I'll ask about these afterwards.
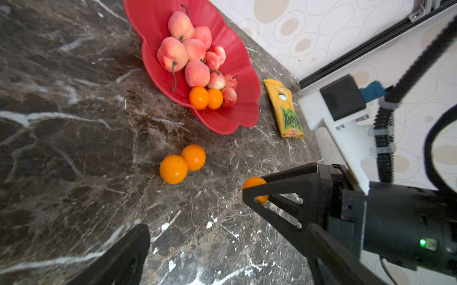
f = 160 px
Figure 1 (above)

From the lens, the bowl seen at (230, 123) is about ten inches away.
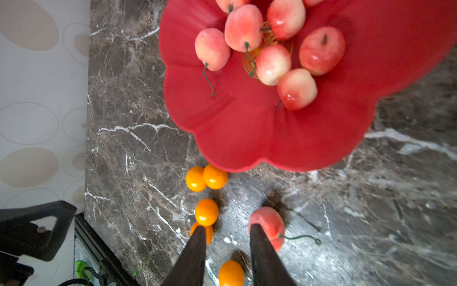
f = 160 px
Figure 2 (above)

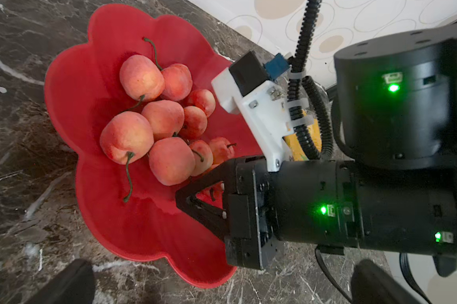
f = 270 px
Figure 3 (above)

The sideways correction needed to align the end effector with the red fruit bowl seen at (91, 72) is four inches to the left.
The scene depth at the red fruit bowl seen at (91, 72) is nine inches.
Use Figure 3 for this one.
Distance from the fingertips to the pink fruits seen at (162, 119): seven inches.
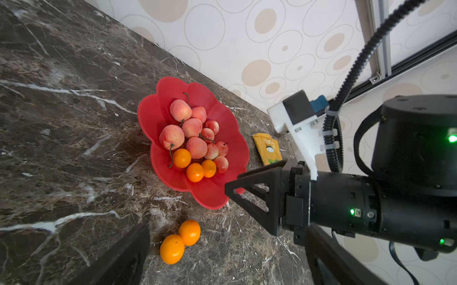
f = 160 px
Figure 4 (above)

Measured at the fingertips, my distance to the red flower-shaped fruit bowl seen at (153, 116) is nine inches.
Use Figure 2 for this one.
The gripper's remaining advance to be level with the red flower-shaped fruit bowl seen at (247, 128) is four inches.
